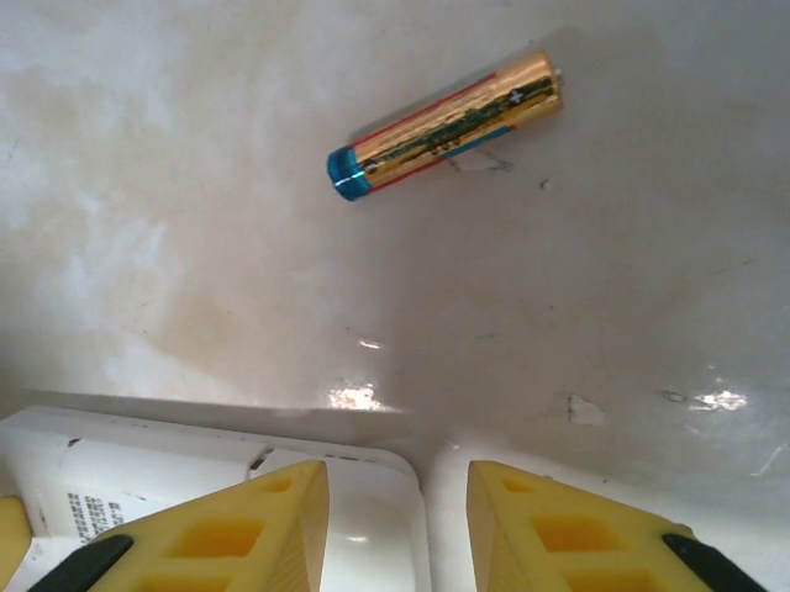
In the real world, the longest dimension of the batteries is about 4.3 cm.
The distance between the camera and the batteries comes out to 8.2 cm.
